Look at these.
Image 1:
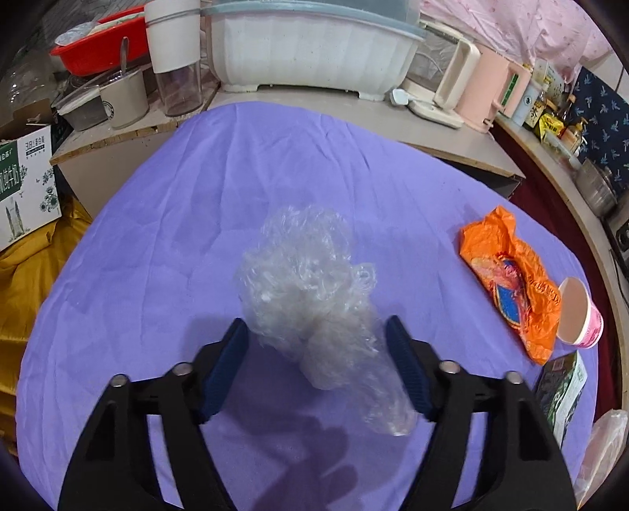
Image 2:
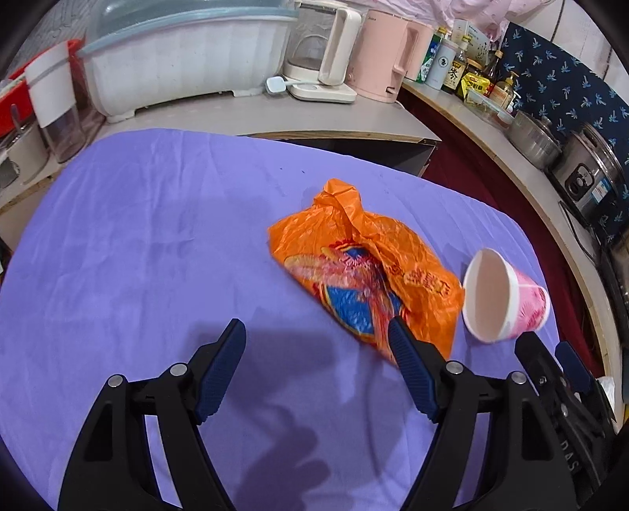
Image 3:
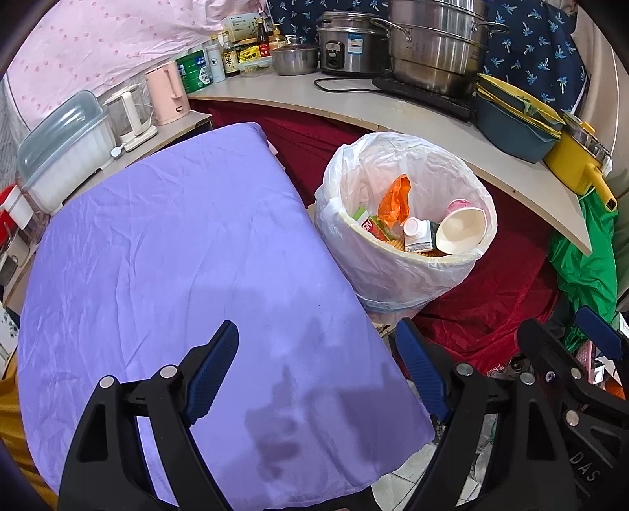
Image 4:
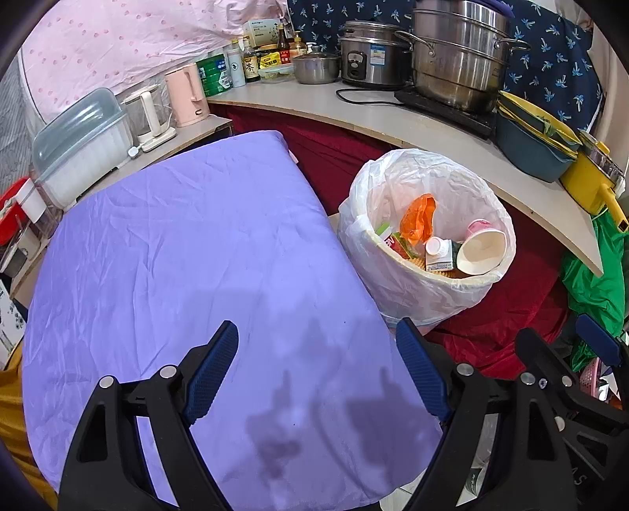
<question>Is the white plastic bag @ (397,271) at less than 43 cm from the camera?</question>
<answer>Yep</answer>
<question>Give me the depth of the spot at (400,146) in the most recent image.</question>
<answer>41.5 cm</answer>
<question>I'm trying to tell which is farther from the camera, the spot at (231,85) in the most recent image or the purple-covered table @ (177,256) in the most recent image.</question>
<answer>The spot at (231,85) in the most recent image</answer>
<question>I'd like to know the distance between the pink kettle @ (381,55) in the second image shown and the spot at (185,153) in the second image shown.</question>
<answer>48.9 cm</answer>
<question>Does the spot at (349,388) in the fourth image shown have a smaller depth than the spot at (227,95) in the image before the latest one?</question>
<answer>Yep</answer>
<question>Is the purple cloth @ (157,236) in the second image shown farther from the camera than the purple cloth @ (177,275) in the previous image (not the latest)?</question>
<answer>Nope</answer>
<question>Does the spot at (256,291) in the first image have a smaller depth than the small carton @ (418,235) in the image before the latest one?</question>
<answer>Yep</answer>
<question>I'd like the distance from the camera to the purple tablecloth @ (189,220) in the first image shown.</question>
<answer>15.4 cm</answer>
